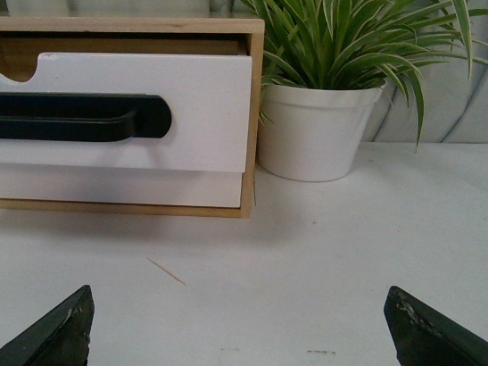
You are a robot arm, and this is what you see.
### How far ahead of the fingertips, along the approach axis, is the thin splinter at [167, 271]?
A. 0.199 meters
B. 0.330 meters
A

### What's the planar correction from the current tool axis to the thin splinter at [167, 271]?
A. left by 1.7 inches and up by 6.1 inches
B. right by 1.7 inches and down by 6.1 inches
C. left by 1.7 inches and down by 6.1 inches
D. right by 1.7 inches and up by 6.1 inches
C

